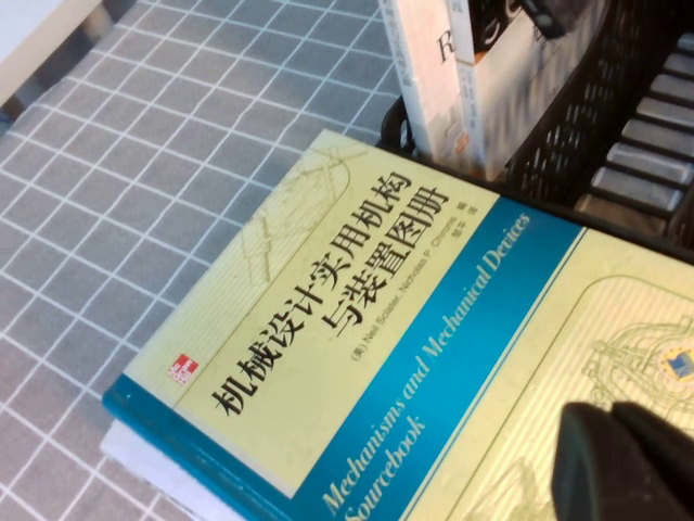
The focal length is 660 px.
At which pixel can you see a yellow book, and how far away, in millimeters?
(358, 338), 308 millimeters
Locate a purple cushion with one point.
not in view
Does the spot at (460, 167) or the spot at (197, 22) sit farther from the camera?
spot at (197, 22)
